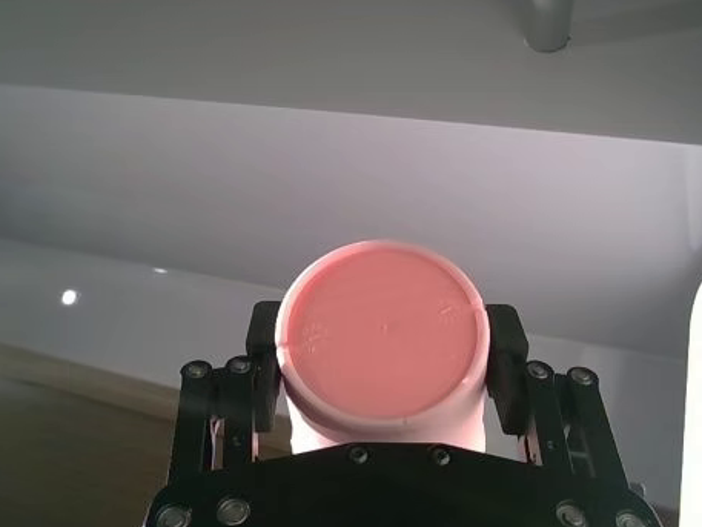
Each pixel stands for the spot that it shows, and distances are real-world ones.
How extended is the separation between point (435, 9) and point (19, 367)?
103.2 cm

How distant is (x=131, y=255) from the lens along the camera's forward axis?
1.221 meters

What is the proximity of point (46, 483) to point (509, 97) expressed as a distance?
1026 mm

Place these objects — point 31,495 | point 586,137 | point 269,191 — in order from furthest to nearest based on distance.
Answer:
point 31,495 > point 269,191 > point 586,137

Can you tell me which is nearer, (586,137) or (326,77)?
(586,137)

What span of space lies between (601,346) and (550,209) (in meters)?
0.369

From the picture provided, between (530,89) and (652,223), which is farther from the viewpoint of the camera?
(652,223)

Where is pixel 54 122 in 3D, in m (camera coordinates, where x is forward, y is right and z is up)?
(0.869, -0.433, 0.206)

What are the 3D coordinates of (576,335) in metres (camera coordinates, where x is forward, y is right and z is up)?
(1.006, 0.373, -0.119)

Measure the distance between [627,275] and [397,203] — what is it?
0.330m

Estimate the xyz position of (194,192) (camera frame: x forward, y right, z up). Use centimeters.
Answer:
(94.1, -24.5, 11.1)

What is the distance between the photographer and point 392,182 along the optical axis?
78.8 cm

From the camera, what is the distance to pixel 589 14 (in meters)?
0.729

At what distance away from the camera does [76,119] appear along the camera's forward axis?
2.781 feet

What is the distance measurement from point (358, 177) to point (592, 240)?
313 millimetres

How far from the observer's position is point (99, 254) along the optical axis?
1.260m

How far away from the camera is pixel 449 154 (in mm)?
711

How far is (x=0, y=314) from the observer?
1.259 meters

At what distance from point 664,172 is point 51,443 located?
3.613ft

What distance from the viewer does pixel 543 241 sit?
32.03 inches

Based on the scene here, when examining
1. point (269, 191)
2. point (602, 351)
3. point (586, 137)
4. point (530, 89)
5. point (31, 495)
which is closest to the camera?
point (586, 137)

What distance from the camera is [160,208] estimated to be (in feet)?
3.316
